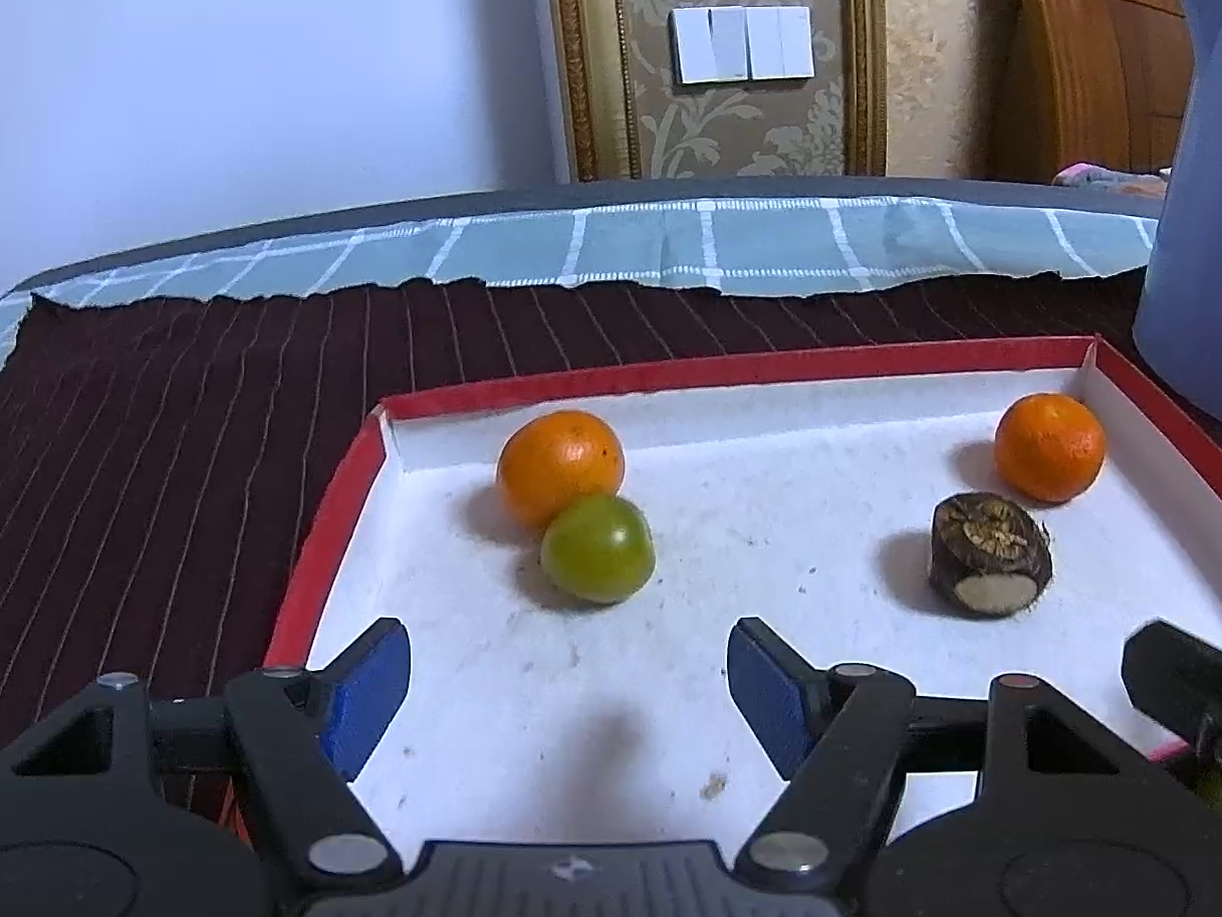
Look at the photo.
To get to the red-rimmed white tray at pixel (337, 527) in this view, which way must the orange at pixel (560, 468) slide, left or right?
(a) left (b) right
a
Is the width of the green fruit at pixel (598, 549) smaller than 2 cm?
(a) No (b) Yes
a
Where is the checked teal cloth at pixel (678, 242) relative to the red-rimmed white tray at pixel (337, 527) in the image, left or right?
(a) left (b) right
b
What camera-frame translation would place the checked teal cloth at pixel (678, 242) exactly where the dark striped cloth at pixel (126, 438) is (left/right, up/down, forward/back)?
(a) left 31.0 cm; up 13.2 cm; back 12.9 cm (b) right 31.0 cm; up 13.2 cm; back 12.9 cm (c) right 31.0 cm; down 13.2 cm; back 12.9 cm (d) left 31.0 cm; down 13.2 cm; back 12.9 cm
d
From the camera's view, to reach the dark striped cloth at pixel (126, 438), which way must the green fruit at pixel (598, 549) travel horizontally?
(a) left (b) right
a
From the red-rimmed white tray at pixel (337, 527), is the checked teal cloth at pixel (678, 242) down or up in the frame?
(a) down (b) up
b
